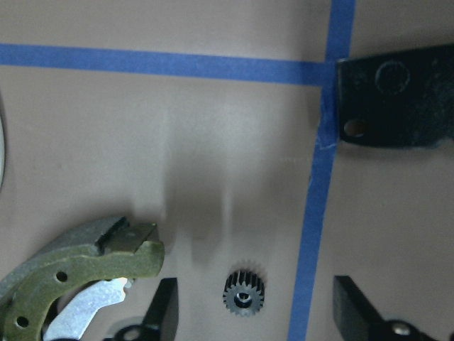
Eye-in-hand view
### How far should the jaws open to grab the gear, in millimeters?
21 mm

